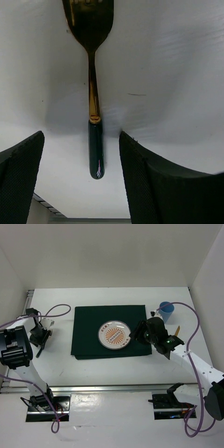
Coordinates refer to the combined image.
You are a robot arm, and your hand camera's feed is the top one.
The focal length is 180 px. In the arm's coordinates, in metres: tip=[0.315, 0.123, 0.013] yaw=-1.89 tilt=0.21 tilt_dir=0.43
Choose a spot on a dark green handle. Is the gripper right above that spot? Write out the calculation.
Dark green handle: at (96, 149)
Spot straight below the gripper: (81, 130)
Error right in the picture ≈ 0.014 m
Error up in the picture ≈ -0.014 m
Picture right, in the arm's axes = (cos(yaw), sin(yaw)) = (cos(-1.89), sin(-1.89)) = (-0.314, -0.949)
Picture up, in the arm's axes = (-sin(yaw), cos(yaw)) = (0.949, -0.314)
Move = error right × picture right + error up × picture up = 0.014 × (-0.314, -0.949) + (-0.014) × (0.949, -0.314) = (-0.018, -0.009) m
New position = tip + move = (0.315, 0.123) + (-0.018, -0.009) = (0.297, 0.114) m
Distance to move = √((-0.018)² + (-0.009)²) = 0.02012 m
Lined up (within 0.02 m)? 0.02012 ≥ 0.02, so no
